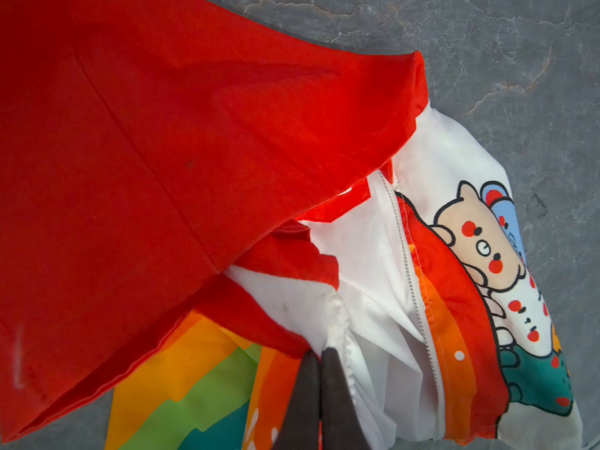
- How far is the spot at (143, 373) from me, looking through this camera?
- roughly 18 cm
- How far is the spot at (485, 361) from the spot at (549, 212)?
- roughly 24 cm
- Say the depth of the spot at (531, 57).
- roughly 30 cm
